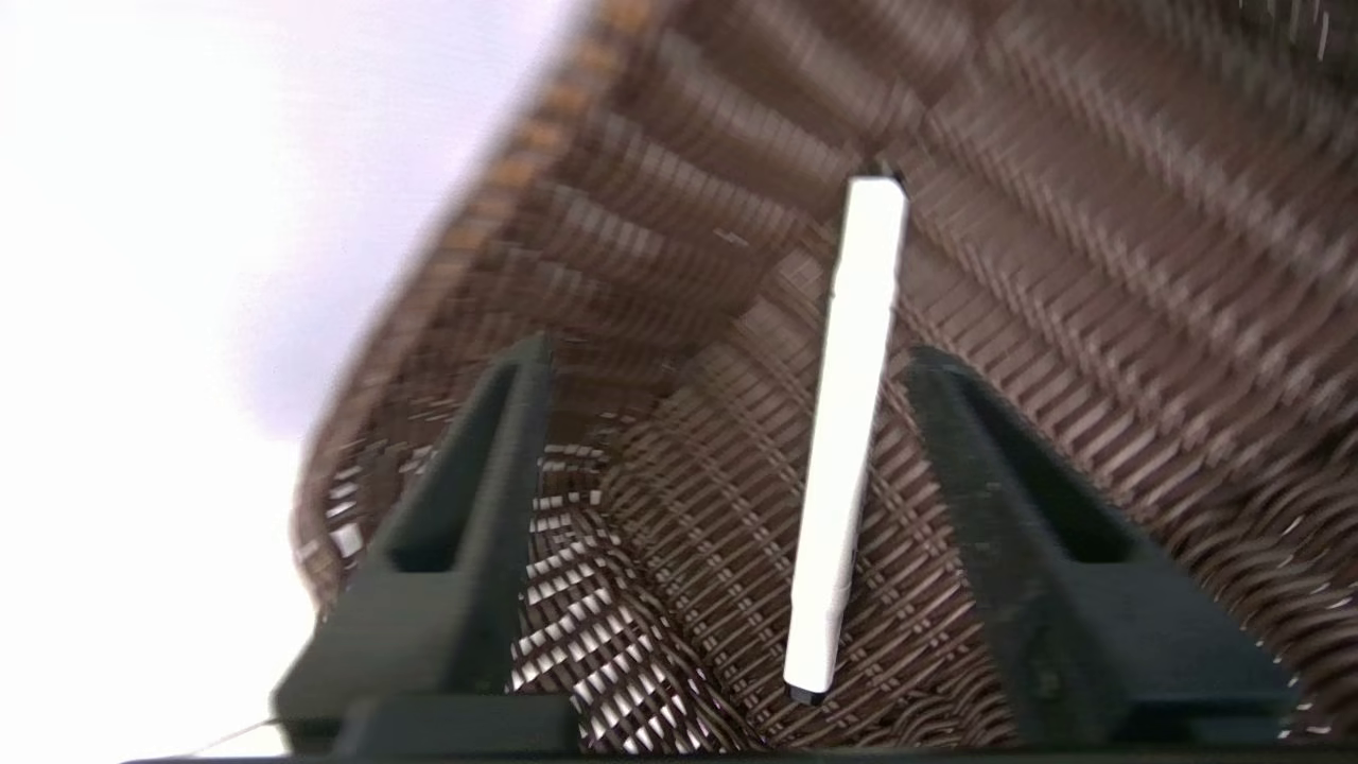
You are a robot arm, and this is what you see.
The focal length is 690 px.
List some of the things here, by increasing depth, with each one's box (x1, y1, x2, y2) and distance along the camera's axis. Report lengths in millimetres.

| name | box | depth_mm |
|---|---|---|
| brown wicker basket | [295, 0, 1358, 751] | 171 |
| white stick | [784, 177, 908, 705] | 204 |

